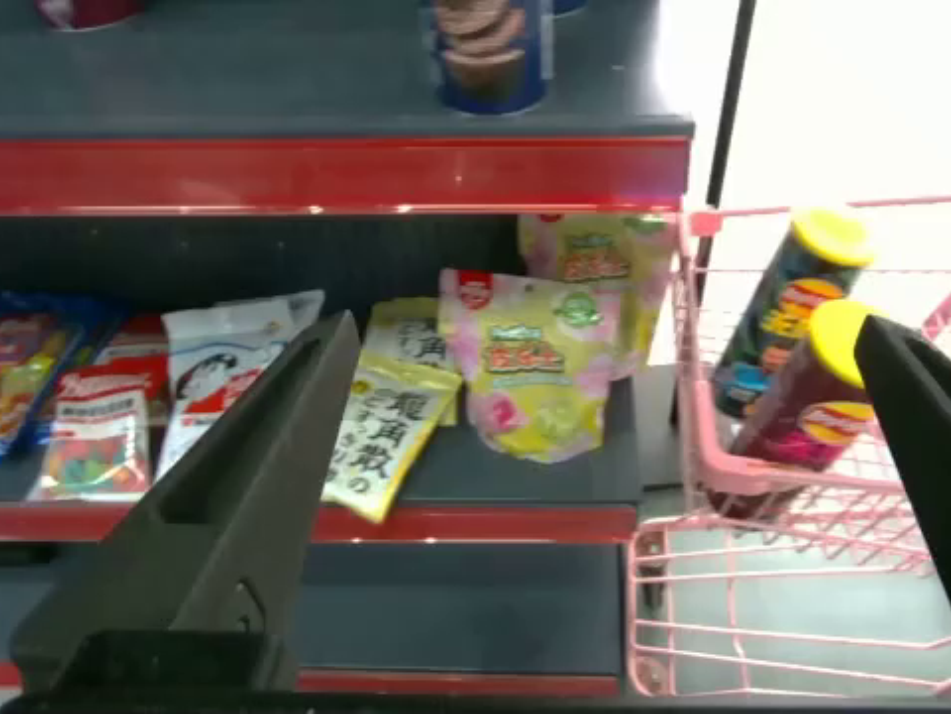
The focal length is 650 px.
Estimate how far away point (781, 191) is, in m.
2.06
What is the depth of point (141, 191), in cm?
36.4
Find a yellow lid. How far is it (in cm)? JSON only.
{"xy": [831, 235], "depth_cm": 46.2}
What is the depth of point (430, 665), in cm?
91.2
